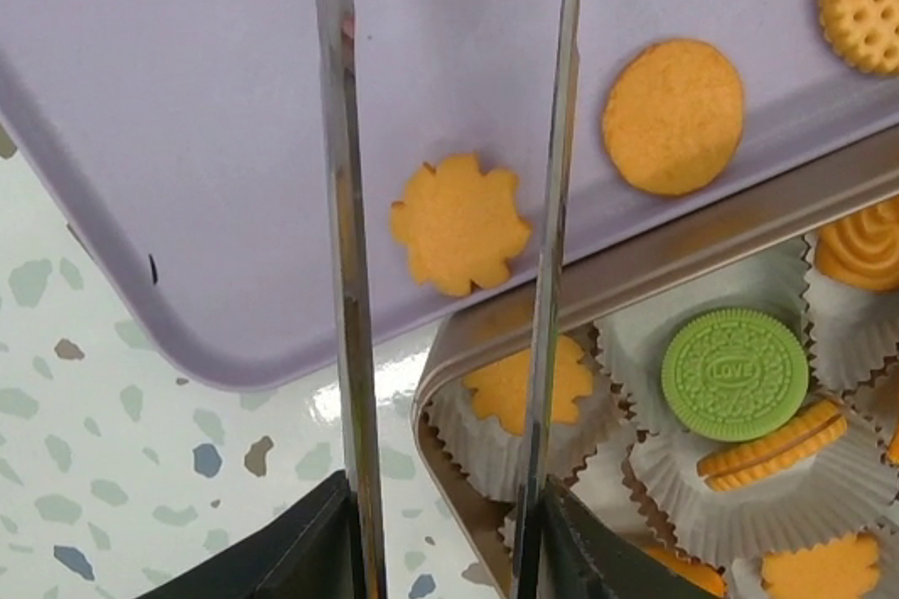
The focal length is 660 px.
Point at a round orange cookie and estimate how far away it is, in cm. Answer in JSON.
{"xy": [672, 120], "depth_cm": 19.2}
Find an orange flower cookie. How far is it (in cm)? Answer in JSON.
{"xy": [459, 225], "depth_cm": 20.2}
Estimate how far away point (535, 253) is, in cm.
21.4
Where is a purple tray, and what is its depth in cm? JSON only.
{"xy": [156, 90], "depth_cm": 20.5}
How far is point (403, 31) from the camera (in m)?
0.194
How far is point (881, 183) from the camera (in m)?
0.158
